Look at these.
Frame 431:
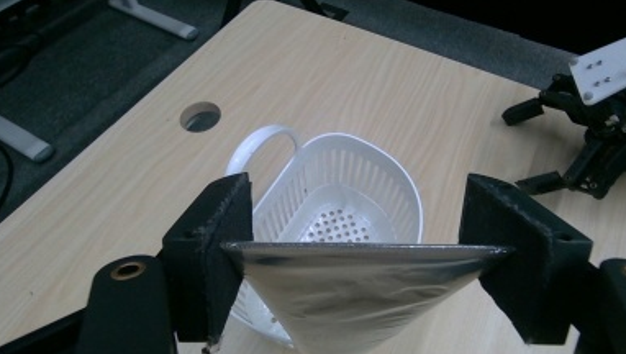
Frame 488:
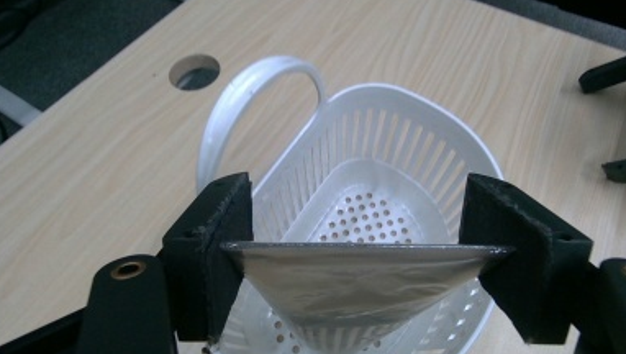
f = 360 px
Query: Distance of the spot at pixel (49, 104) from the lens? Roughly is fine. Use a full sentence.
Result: The camera sees the spot at pixel (49, 104) at a depth of 119cm.
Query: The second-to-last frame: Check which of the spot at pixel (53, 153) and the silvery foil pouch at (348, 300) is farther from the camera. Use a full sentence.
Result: Seen from the camera, of the spot at pixel (53, 153) and the silvery foil pouch at (348, 300) the further one is the spot at pixel (53, 153).
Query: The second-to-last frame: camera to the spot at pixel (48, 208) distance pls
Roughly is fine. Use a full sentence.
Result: From where the picture was taken, the spot at pixel (48, 208) is about 38cm away.
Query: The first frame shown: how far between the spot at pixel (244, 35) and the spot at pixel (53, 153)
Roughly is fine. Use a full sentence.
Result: The spot at pixel (53, 153) lies at a distance from the spot at pixel (244, 35) of about 106cm.
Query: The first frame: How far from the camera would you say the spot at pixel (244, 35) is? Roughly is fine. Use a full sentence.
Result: The distance from the camera to the spot at pixel (244, 35) is 52cm.
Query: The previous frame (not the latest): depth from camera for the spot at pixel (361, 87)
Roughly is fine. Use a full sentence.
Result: The spot at pixel (361, 87) appears at a camera distance of 46cm.
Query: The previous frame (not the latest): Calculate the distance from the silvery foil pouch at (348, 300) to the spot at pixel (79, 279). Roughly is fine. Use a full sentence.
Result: distance from the silvery foil pouch at (348, 300) to the spot at pixel (79, 279) is roughly 34cm
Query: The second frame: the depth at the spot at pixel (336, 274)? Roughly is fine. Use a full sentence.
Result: The spot at pixel (336, 274) appears at a camera distance of 8cm.
